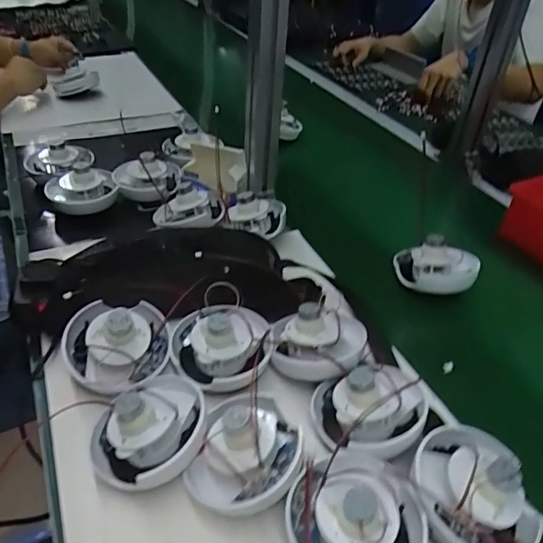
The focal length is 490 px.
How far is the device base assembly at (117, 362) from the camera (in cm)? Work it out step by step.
Edges: (60, 347), (168, 347)
True size: about 11.3 cm
Size in the image = 168 - 60 = 108 px
Depth = focal length * true size / size in the image = 490 * 11.3 / 108 = 51.3 cm
